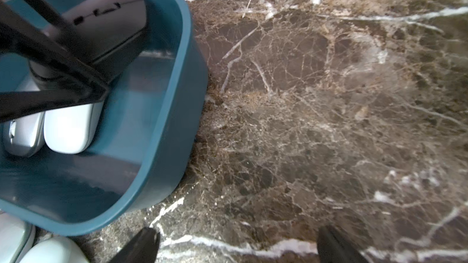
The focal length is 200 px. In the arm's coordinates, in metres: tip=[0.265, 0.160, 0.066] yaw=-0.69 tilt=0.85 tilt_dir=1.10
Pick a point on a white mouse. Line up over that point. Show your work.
White mouse: pixel (70, 123)
Where the gripper would land: (254, 227)
Gap right in the picture ≈ -0.171 m
Gap up in the picture ≈ 0.082 m
Picture right, in the arm's axes = (cos(yaw), sin(yaw)) = (cos(-0.69), sin(-0.69)) = (0.771, -0.637)
Picture up, in the arm's axes = (-sin(yaw), cos(yaw)) = (0.637, 0.771)
Move = gap right × picture right + gap up × picture up = -0.171 × (0.771, -0.637) + 0.082 × (0.637, 0.771) = (-0.080, 0.172) m
Target = tip + move = (0.265, 0.160) + (-0.080, 0.172) = (0.185, 0.332) m
Length of the move = √((-0.080)² + 0.172²) = 0.190 m
Lined up before the move (within 0.02 m)? 0.190 ≥ 0.02, so no
